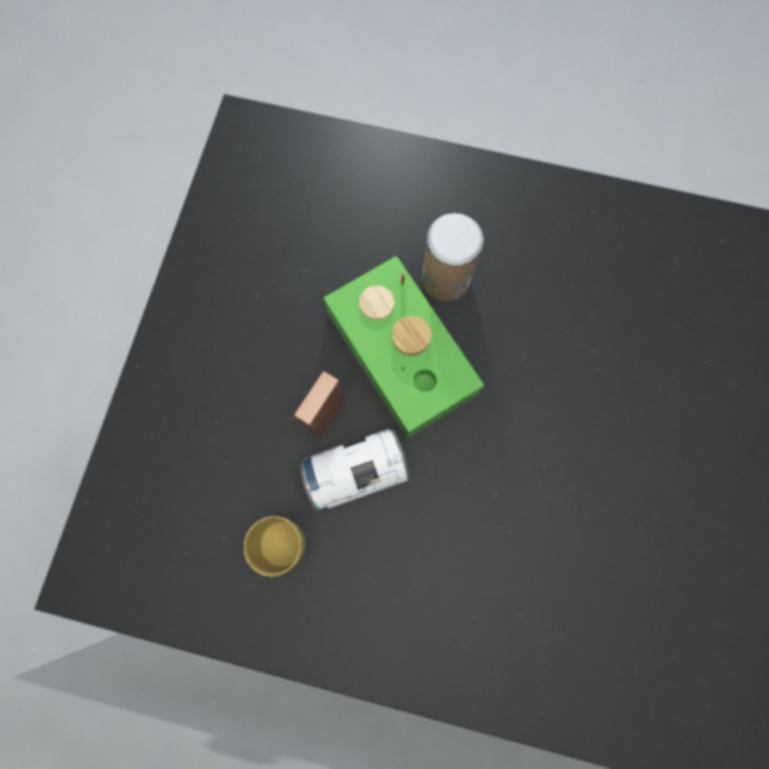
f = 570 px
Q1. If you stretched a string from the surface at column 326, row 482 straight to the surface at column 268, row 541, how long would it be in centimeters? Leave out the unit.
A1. 12

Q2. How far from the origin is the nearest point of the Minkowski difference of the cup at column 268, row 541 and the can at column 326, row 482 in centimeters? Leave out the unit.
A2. 3

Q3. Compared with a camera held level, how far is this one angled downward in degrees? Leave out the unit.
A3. 76

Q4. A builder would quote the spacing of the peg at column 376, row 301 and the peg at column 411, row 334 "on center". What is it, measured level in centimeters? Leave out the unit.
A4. 6

